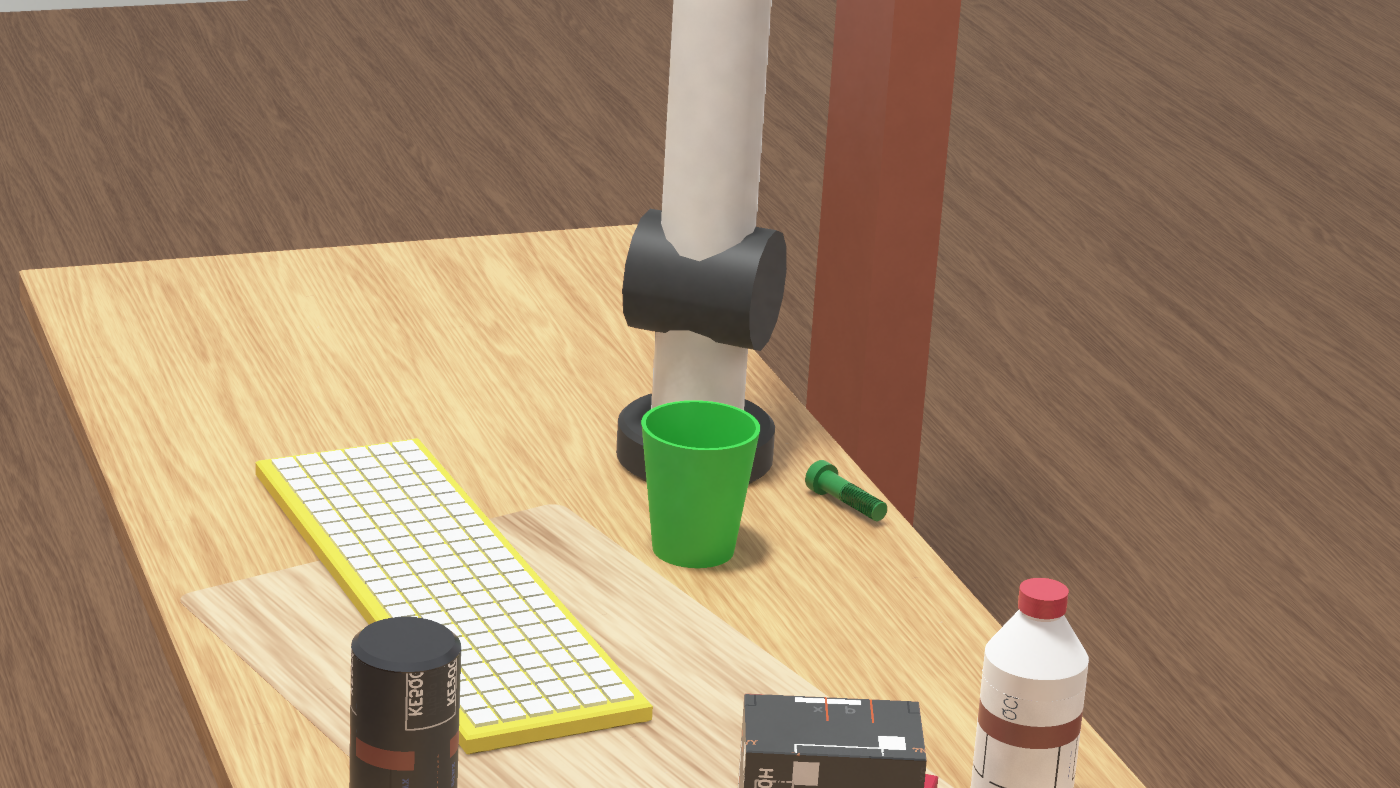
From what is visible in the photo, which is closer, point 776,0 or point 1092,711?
point 1092,711

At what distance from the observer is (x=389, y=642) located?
192.1cm

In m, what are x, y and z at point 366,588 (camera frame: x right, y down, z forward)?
(-0.230, 0.134, 2.214)

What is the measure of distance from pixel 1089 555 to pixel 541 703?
94.92 inches

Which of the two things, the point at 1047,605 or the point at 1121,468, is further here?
the point at 1121,468

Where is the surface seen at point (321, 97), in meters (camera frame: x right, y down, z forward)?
(-0.705, -0.552, 5.971)

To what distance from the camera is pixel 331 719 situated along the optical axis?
2075 millimetres

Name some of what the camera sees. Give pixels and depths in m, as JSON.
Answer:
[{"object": "bolt", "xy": [843, 490], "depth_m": 2.395}, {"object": "bottle", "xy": [1031, 695], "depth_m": 1.964}]

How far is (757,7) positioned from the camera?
2.295 metres

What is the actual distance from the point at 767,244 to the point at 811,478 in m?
0.183

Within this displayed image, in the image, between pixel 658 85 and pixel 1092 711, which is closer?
pixel 1092 711

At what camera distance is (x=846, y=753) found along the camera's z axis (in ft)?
5.735

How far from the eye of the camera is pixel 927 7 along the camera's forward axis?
3409 millimetres

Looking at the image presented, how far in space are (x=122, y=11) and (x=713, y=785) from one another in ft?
15.146

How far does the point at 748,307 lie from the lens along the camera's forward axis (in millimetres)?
2352

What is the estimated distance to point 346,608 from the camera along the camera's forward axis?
221.5 centimetres

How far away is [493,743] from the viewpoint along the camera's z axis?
2.047 metres

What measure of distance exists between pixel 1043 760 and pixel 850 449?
165.1 cm
